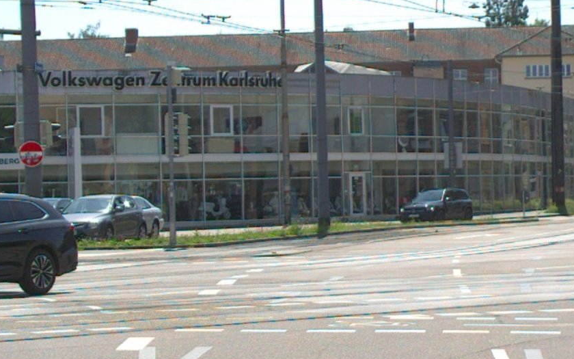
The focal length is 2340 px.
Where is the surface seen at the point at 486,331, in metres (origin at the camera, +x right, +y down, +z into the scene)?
(2.03, 1.54, 23.76)

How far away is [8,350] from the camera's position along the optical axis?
21.8 m

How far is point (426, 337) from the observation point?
76.1 ft

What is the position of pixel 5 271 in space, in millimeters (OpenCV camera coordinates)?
(-3953, 1281, 32980)

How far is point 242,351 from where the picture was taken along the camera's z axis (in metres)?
21.5

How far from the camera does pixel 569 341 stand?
22703mm

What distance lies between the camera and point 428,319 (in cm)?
2554

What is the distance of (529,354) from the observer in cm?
2129

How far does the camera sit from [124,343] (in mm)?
22633

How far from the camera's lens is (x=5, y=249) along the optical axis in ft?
109

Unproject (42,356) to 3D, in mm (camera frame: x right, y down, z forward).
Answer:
(-2197, 1577, 20988)

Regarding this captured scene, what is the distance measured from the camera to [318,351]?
848 inches
